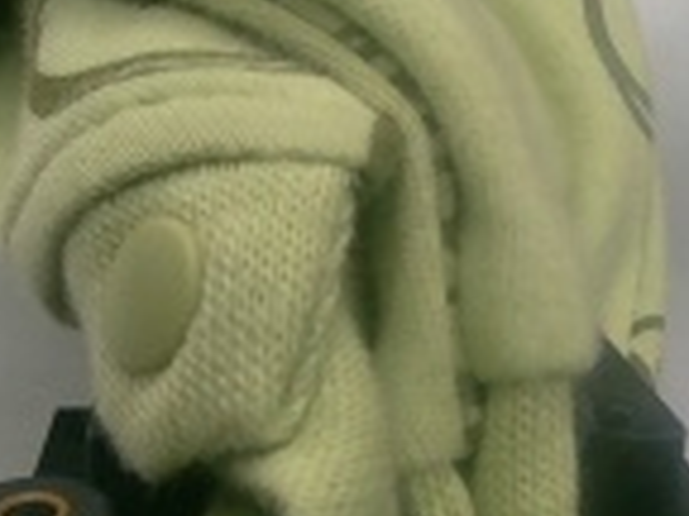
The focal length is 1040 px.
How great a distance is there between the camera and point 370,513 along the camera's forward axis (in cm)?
7.3

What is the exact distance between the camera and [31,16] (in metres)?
0.085

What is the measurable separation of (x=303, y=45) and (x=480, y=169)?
16mm

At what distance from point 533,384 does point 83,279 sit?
36mm

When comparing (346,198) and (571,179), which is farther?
(571,179)

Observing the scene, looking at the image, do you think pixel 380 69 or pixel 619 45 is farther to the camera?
pixel 619 45

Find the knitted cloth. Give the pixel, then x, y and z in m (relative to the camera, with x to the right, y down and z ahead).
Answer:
(270, 246), at (-0.005, -0.001, 0.073)

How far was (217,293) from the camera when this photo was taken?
7.2cm

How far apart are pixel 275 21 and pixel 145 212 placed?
18 mm

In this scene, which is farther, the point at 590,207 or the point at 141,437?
the point at 590,207

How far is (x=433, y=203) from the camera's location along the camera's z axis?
80 mm

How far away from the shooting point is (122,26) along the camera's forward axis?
82mm

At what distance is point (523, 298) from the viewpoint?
0.268 ft

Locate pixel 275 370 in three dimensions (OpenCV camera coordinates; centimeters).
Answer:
(-0.5, 0.8, 7.2)

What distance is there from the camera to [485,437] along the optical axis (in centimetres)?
8.3

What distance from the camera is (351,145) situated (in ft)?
0.251

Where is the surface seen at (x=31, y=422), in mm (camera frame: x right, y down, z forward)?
(-56, 29, 180)

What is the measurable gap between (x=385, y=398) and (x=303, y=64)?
26mm
